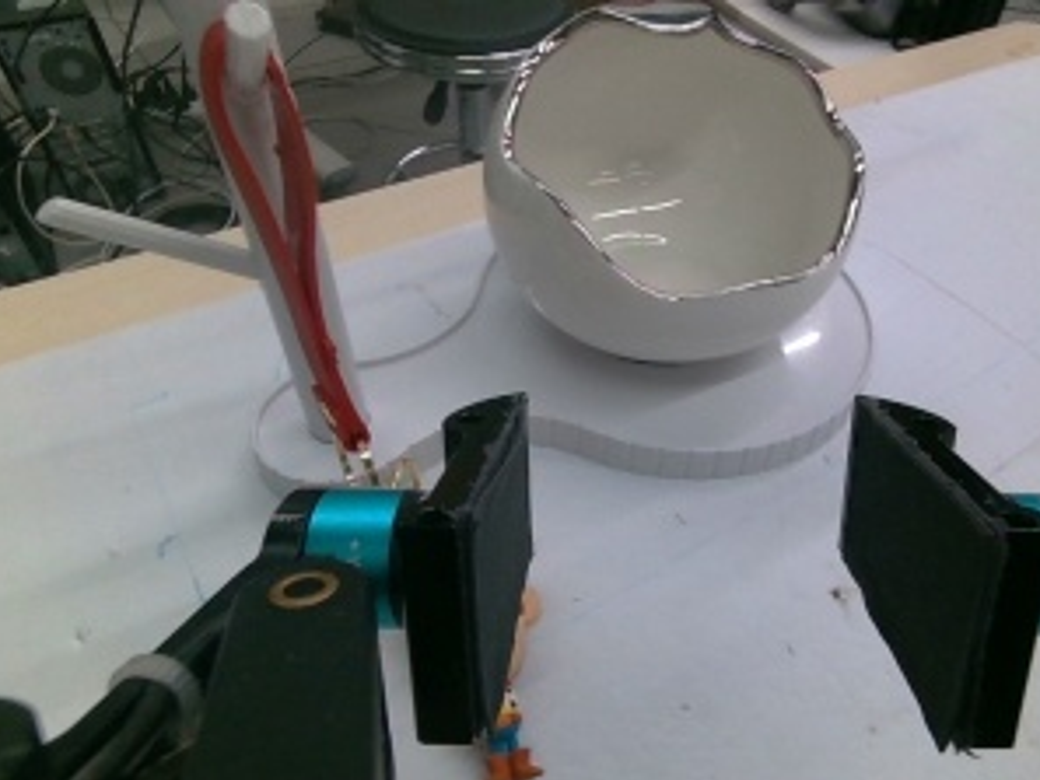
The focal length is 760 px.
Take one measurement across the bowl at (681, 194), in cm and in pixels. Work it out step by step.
Real span ≈ 13.0 cm
Edge pixels: (484, 181), (863, 181)
Span in the image = 863 - 484 = 379 px
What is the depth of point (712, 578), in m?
0.249
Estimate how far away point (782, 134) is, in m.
0.295
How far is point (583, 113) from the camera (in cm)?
29.5
